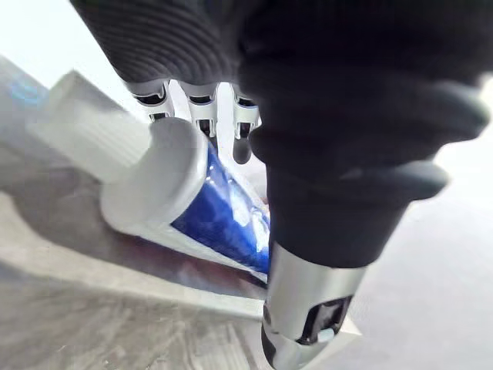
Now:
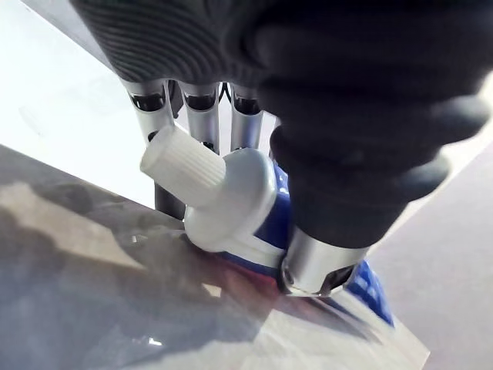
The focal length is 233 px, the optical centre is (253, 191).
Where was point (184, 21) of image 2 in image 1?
on the gripper
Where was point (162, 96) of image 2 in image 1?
on the gripper
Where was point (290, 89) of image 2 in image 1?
on the gripper
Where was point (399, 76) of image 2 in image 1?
on the gripper
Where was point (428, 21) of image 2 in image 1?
on the gripper
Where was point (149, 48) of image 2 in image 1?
on the gripper
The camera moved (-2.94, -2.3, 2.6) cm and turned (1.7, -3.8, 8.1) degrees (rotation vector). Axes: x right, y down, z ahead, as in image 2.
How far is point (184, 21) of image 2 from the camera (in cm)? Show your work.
Same point in image 1: it moves with the camera, so can't triangulate
Depth by eye: about 5.4 cm
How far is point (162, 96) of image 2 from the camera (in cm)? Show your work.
Same point in image 1: it moves with the camera, so can't triangulate
Depth by eye: about 10.1 cm
